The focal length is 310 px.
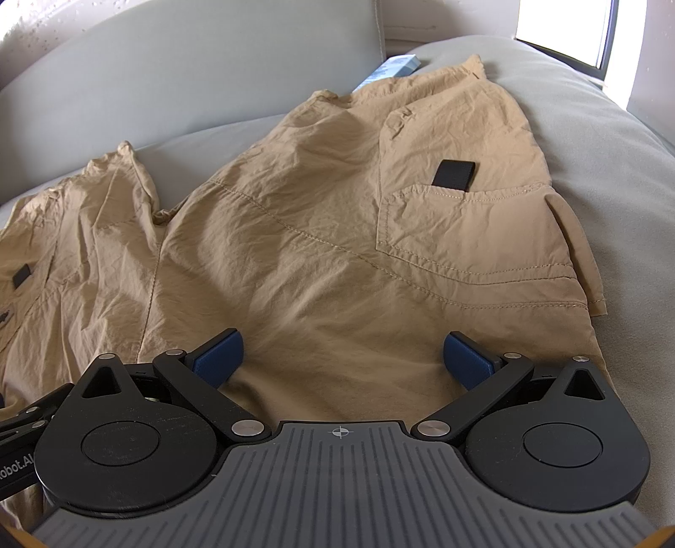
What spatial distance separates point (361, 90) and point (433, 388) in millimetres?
366

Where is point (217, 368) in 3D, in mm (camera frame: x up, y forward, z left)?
(-37, 106, 46)

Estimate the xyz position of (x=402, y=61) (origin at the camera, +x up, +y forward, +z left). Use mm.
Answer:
(274, 346, -81)

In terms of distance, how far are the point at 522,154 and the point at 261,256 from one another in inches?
7.34

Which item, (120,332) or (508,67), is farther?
(508,67)

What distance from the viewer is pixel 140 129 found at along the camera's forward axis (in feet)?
1.266

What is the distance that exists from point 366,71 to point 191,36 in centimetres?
27.6

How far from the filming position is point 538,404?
0.060 metres

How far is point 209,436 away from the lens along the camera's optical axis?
5.3cm

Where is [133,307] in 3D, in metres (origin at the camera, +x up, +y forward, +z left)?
(-0.022, 0.148, 0.117)

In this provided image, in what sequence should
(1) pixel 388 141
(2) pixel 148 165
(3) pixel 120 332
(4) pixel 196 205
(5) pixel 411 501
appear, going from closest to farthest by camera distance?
(5) pixel 411 501
(3) pixel 120 332
(4) pixel 196 205
(1) pixel 388 141
(2) pixel 148 165

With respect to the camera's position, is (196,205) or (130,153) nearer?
(196,205)

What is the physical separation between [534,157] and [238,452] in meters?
0.220

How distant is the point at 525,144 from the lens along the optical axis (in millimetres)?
182

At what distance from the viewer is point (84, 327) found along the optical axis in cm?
14.5

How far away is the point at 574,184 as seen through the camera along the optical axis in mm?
163

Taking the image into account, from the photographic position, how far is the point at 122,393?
6.2 centimetres

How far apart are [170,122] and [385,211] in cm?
38.6

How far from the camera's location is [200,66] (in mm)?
360

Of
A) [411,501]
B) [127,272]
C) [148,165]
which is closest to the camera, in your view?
[411,501]

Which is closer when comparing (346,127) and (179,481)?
(179,481)

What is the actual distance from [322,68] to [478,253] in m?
0.364

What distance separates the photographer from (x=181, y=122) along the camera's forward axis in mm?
393
